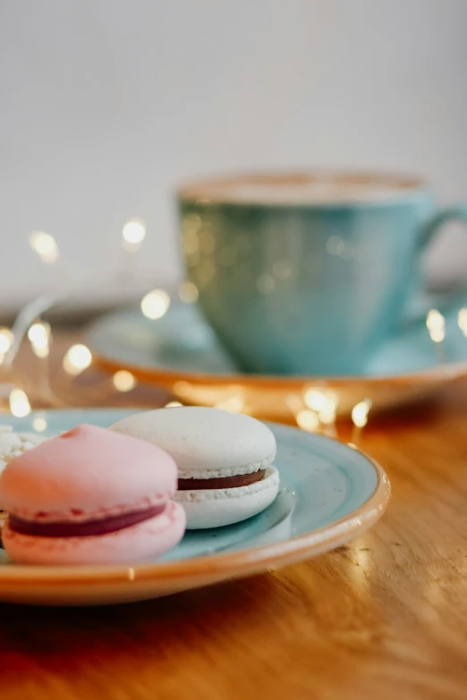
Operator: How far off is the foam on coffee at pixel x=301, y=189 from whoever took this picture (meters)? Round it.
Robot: 0.53 meters.
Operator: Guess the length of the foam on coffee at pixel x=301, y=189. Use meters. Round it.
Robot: 0.09 meters.
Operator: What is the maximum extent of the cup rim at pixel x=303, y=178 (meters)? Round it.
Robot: 0.09 meters.
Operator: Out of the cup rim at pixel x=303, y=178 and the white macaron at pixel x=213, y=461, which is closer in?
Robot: The white macaron.
